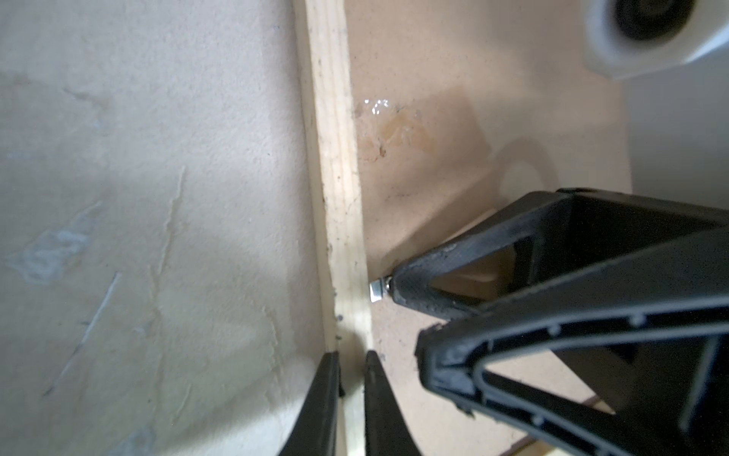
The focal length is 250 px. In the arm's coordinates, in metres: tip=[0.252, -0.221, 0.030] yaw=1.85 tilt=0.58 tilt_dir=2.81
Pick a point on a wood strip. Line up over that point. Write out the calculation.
Wood strip: pixel (322, 43)
Going straight down, the gripper lands at: (349, 367)
Offset right in the image ≈ -0.011 m
Offset up in the image ≈ 0.107 m
Image right, in the arm's axes = (cos(yaw), sin(yaw)) = (cos(1.85), sin(1.85)) = (-0.276, 0.961)
Image up, in the arm's axes = (-sin(yaw), cos(yaw)) = (-0.961, -0.276)
Move = offset right * image right + offset up * image up = -0.011 * (-0.276, 0.961) + 0.107 * (-0.961, -0.276) = (-0.100, -0.040) m
Target = tip + move = (0.252, -0.221) + (-0.100, -0.040) = (0.152, -0.261) m
Length of the move = sqrt((-0.100)^2 + (-0.040)^2) = 0.108 m
Lined up before the move (within 0.02 m)? 0.108 >= 0.02, so no
